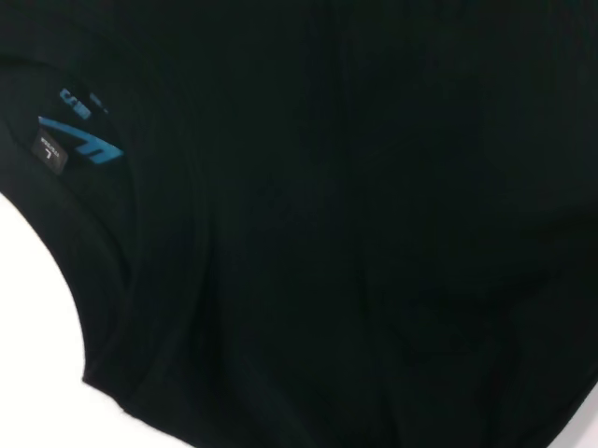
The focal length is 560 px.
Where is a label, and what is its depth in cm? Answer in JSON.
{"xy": [47, 148], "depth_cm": 25.3}
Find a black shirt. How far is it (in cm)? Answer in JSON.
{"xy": [316, 229], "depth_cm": 22.7}
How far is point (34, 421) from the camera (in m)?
0.243
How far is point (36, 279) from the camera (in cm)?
24.9
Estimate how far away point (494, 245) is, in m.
0.214
